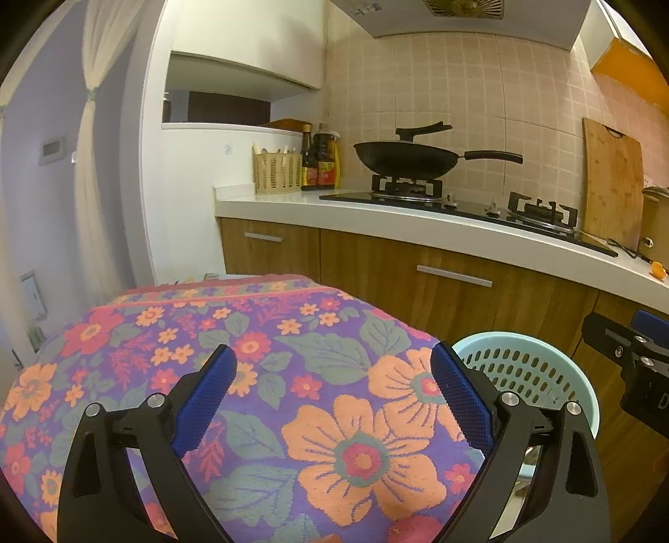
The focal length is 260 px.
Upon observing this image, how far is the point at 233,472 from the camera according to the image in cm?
12.9

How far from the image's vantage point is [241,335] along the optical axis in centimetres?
28.1

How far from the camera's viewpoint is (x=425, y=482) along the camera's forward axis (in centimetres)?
12.2

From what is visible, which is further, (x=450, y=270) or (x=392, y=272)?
(x=392, y=272)

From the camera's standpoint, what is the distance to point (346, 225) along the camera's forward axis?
509 millimetres

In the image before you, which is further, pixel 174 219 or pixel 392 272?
pixel 174 219

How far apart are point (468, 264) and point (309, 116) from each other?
1.069 metres

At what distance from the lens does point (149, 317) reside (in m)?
0.305

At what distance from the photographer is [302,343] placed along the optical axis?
272mm

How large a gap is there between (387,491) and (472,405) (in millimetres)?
110

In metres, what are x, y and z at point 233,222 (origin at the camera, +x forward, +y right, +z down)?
(0.714, -0.303, -0.162)

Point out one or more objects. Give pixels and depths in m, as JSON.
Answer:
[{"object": "floral cloth", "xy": [293, 376], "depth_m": 0.226}]

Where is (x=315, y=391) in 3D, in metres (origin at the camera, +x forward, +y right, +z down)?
(0.209, -0.017, 0.101)

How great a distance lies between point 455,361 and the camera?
88 millimetres

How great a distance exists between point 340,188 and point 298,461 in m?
1.115

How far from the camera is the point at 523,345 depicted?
34.2 cm

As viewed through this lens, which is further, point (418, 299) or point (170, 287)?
point (418, 299)

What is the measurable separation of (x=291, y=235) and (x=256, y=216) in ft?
0.408
